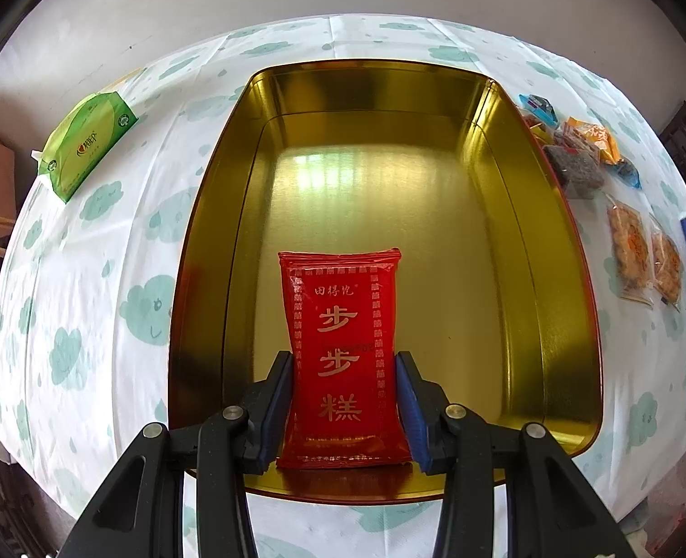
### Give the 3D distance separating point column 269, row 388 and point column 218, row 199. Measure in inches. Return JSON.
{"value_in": 3.6}

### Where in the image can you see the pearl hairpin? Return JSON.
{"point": null}

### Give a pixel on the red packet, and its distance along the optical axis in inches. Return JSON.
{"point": [341, 356], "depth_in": 4.1}

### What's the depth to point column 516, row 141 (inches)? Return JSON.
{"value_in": 5.4}

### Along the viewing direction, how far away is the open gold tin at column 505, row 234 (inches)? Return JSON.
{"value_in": 6.0}

